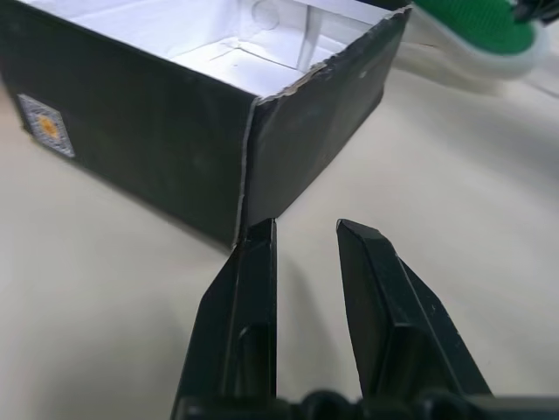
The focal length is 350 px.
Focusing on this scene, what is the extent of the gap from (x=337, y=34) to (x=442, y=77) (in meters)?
0.107

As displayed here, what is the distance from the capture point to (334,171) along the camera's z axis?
0.639 feet

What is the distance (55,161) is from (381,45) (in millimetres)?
174

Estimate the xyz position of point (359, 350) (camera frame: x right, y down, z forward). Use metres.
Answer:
(0.018, 0.031, 0.076)

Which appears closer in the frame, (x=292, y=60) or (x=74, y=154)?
(x=74, y=154)

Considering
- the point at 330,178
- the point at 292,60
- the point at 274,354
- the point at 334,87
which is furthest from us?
the point at 292,60

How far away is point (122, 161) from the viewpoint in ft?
0.485

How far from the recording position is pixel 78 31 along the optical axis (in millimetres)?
116

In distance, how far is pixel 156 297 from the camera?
4.97 inches

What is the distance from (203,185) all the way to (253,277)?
6.9 centimetres

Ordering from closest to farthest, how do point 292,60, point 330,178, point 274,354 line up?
1. point 274,354
2. point 330,178
3. point 292,60

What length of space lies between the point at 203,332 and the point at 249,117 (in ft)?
0.209

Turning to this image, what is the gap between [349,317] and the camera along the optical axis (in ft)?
0.276

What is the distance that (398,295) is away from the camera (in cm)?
6.6

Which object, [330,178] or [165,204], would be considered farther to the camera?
[330,178]

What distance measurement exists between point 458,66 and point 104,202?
0.298 m

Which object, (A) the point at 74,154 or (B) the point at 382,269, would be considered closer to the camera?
(B) the point at 382,269

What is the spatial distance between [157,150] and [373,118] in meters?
0.161

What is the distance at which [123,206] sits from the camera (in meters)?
0.153

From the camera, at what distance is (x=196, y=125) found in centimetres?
11.4

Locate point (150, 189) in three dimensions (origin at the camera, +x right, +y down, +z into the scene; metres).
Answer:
(-0.056, -0.010, 0.149)

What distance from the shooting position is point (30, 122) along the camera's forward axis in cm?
16.4

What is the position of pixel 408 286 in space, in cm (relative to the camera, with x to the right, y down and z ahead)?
(2.5, 1.5, 6.8)
